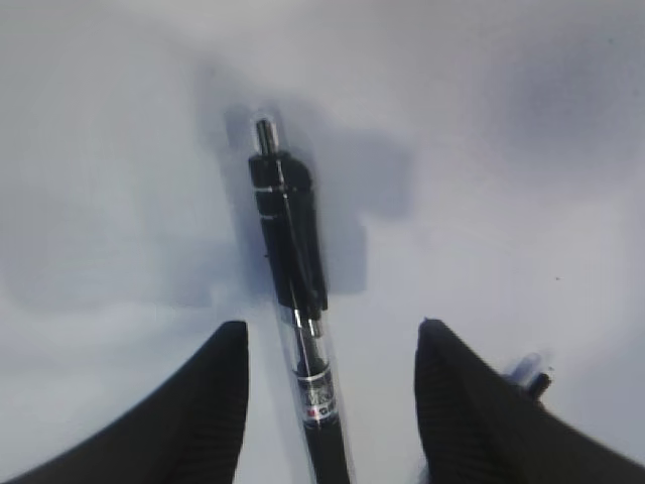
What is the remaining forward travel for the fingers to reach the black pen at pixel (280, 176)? 2.4 centimeters
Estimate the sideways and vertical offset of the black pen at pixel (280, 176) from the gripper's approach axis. 1.3 centimeters to the left, then 3.8 centimeters up
